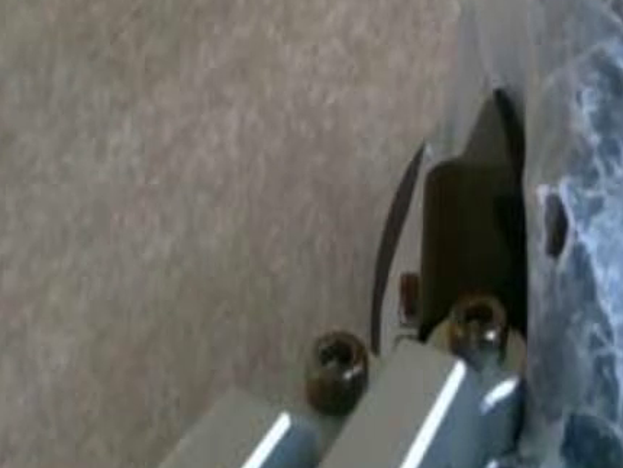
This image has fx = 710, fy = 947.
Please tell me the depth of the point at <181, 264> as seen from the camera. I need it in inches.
16.1 inches
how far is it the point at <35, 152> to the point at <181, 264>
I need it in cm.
9.1 centimeters
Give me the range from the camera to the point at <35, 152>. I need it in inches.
16.5 inches
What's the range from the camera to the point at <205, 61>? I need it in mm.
440 millimeters
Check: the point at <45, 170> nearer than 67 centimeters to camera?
yes
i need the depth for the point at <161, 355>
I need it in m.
0.397 meters
